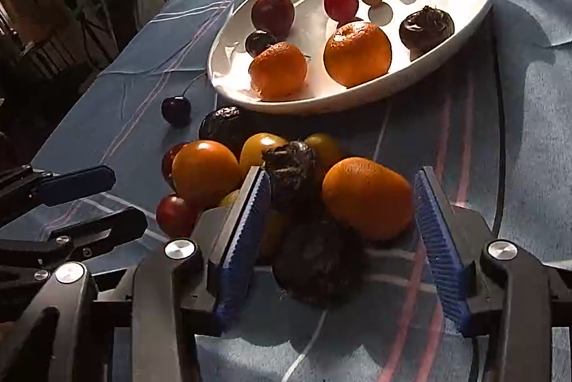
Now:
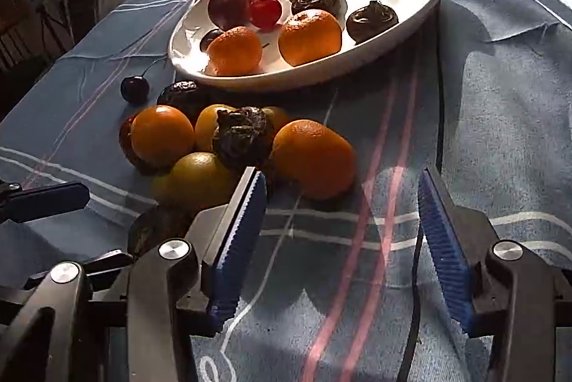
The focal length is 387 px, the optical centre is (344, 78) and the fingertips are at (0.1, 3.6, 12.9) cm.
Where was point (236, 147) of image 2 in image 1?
[282, 192]
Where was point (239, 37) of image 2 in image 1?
[281, 55]
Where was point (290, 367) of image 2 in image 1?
out of view
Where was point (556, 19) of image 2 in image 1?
out of view
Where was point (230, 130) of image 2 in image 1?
[275, 174]
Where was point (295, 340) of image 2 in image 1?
out of view
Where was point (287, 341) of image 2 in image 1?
out of view
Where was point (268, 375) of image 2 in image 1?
out of view
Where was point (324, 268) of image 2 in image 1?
[381, 315]
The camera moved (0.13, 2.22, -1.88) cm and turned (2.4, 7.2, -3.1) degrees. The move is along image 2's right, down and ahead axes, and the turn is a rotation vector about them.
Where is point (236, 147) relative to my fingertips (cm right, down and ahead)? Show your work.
In image 1: (282, 192)
Lens distortion: small
Corrected for the turn = (282, 192) rotated by (-2.4, -7.2, 3.1) degrees = (223, 209)
Shift in y = 209 - 147 = 62 px
Pixels from centre = 209 - 78 = 131 px
Depth = (focal length * move down - pixels from centre * move ahead) / shift = (387 * 2.22 - 131 * (-1.88)) / 62 = (859.14 - (-246.28)) / 62 = 1105.42 / 62 = 17.8 cm
Right of the camera ≈ -5.1 cm
Down from the camera ≈ 3.3 cm
From the fingertips = (right, down, depth) - fingertips = (-5.1, 3.3, 17.8) - (0.1, 3.6, 12.9) = (-5.2, -0.3, 4.9) cm
Between the fingers? no
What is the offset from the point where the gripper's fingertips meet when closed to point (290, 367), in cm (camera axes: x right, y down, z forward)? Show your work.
In image 1: out of view, so can't triangulate
Estimated depth ≈ 11.3 cm
Right of the camera ≈ -2.0 cm
Down from the camera ≈ 10.7 cm
From the fingertips = (right, down, depth) - fingertips = (-2.0, 10.7, 11.3) - (0.1, 3.6, 12.9) = (-2.1, 7.1, -1.6) cm
Between the fingers? no
